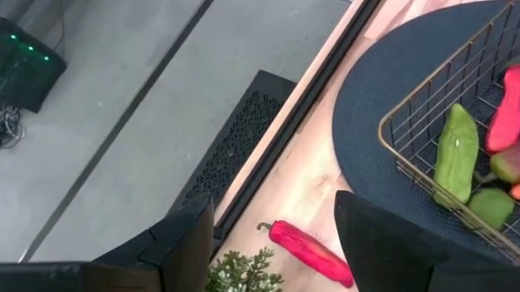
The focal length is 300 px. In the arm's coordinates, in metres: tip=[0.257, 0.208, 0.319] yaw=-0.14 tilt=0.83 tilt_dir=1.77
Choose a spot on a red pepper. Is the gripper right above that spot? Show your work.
Red pepper: at (301, 245)
Where the gripper would land: (341, 264)
Offset right in the image ≈ -0.046 m
Offset up in the image ≈ 0.023 m
Image right, in the arm's axes = (cos(yaw), sin(yaw)) = (cos(-0.14), sin(-0.14)) = (0.990, -0.140)
Image up, in the arm's axes = (-sin(yaw), cos(yaw)) = (0.140, 0.990)
Move = offset right × image right + offset up × image up = -0.046 × (0.990, -0.140) + 0.023 × (0.140, 0.990) = (-0.042, 0.029) m
Target = tip + move = (0.257, 0.208) + (-0.042, 0.029) = (0.215, 0.237) m
Length of the move = √((-0.042)² + 0.029²) = 0.051 m
Lined up (within 0.02 m)? 0.051 ≥ 0.02, so no
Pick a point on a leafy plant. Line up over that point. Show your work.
Leafy plant: at (242, 291)
Where the gripper would land: (341, 264)
Offset right in the image ≈ -0.083 m
Offset up in the image ≈ -0.032 m
Image right, in the arm's axes = (cos(yaw), sin(yaw)) = (cos(-0.14), sin(-0.14)) = (0.990, -0.140)
Image up, in the arm's axes = (-sin(yaw), cos(yaw)) = (0.140, 0.990)
Move = offset right × image right + offset up × image up = -0.083 × (0.990, -0.140) + (-0.032) × (0.140, 0.990) = (-0.087, -0.020) m
Target = tip + move = (0.257, 0.208) + (-0.087, -0.020) = (0.170, 0.188) m
Length of the move = √((-0.087)² + (-0.020)²) = 0.089 m
Lined up before the move (within 0.02 m)? 0.089 ≥ 0.02, so no
